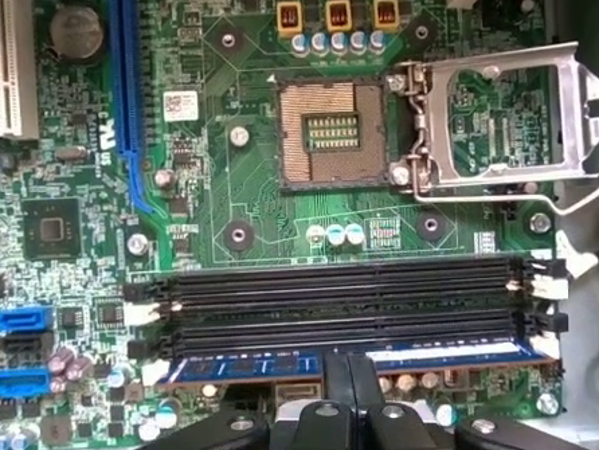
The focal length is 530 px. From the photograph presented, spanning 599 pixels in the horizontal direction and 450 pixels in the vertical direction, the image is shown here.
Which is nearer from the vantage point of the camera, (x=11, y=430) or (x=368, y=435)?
(x=368, y=435)

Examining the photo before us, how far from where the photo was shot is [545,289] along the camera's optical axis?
0.632ft

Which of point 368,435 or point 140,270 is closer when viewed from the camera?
point 368,435

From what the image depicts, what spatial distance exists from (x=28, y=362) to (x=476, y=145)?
0.192 meters

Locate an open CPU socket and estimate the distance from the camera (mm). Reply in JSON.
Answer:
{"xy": [332, 128], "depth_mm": 203}

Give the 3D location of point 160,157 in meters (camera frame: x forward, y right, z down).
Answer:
(0.204, -0.053, -0.026)

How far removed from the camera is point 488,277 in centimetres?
20.2

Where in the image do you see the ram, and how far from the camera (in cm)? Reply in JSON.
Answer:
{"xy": [458, 353], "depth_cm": 18.9}

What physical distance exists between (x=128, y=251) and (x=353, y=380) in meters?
0.106

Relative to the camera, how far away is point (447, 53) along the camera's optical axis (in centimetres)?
20.2

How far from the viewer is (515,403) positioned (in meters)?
0.211

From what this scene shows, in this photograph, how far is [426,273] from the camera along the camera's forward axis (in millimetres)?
202

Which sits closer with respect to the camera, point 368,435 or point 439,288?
point 368,435

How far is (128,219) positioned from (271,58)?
3.27 inches

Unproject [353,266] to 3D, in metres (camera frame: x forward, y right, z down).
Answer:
(0.202, 0.021, 0.016)

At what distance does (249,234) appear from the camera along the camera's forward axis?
0.206 meters

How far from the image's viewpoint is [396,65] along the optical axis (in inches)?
7.89

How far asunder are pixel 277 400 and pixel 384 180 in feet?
0.301

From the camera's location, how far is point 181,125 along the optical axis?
20.4cm
